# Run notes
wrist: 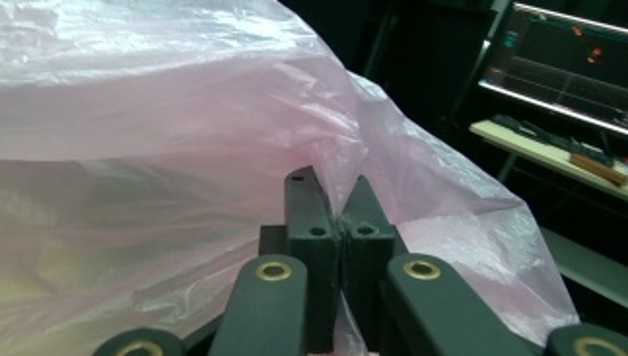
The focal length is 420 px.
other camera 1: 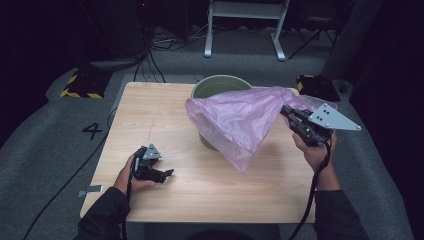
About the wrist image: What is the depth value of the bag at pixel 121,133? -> 5.5 inches
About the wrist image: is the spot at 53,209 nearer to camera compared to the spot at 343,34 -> yes
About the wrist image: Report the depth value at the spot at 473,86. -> 68.3 inches
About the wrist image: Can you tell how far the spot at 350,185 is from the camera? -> 4.0 inches
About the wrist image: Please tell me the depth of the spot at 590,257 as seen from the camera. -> 70.9 inches
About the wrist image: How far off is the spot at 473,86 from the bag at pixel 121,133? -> 70.1 inches
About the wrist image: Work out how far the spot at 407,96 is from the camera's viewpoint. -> 76.1 inches
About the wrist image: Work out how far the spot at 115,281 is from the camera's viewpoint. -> 5.6 inches
